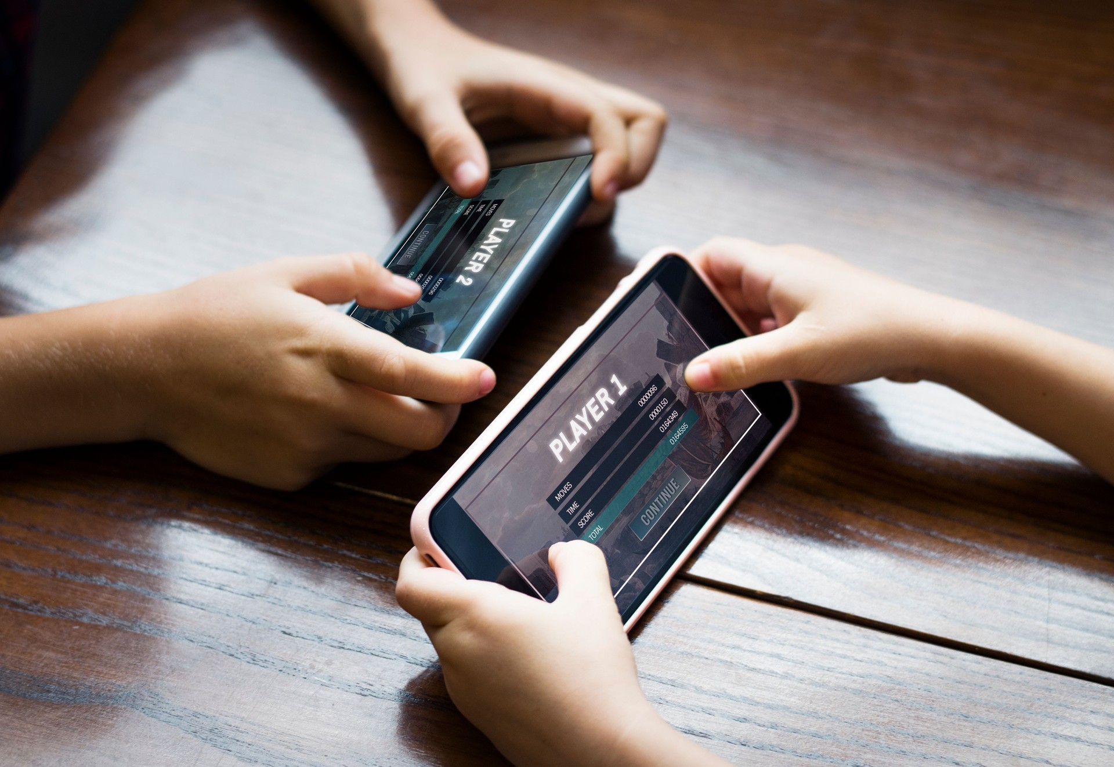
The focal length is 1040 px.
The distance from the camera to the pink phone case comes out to 37.6 cm.
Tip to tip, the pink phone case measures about 13.8 cm.
